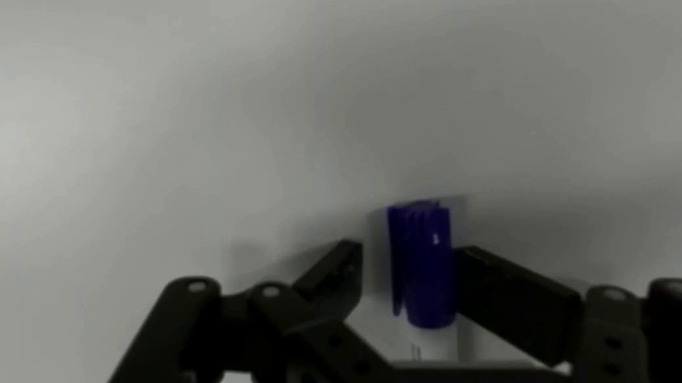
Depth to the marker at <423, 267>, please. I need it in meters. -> That's 0.148 meters.
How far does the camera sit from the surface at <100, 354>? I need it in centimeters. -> 17.3 centimeters.
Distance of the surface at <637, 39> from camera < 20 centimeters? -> Yes
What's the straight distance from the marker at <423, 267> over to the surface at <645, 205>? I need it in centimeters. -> ~7.2 centimeters
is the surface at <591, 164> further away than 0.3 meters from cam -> No
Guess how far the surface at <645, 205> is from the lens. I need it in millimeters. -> Depth: 154 millimeters.
